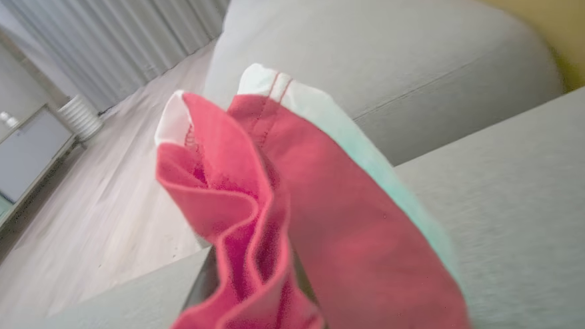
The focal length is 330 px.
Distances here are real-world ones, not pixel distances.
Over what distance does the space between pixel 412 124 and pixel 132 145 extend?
2.046 m

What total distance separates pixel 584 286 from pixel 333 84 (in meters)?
0.383

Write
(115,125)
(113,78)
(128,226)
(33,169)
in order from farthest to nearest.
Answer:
(113,78) > (115,125) > (33,169) > (128,226)

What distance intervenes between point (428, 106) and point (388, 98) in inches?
1.91

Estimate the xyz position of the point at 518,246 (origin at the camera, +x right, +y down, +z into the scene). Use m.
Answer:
(0.121, 0.045, 0.188)

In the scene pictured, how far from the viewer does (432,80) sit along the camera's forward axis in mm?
441

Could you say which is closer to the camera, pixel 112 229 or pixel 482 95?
pixel 482 95

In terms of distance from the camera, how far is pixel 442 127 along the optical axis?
444 mm

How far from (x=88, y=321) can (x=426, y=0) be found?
2.196ft

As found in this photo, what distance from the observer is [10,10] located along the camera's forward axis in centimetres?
299.2

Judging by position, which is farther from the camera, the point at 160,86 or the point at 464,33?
the point at 160,86

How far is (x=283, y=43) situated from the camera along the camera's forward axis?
2.353 feet

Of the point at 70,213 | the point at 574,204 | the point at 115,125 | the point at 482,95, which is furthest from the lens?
the point at 115,125

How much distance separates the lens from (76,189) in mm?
1999

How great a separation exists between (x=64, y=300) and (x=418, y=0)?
54.82 inches

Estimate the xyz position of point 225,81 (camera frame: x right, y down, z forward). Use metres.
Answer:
(-0.154, -0.189, 0.752)

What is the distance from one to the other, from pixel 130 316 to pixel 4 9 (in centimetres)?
406.0

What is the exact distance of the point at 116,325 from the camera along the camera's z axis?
0.949 ft

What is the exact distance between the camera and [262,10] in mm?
1082

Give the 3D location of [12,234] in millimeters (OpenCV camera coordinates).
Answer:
(-1920, 476, 1976)

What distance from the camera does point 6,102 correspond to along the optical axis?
2514 mm

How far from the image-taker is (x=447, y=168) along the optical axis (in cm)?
26.5

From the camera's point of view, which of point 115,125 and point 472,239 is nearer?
point 472,239
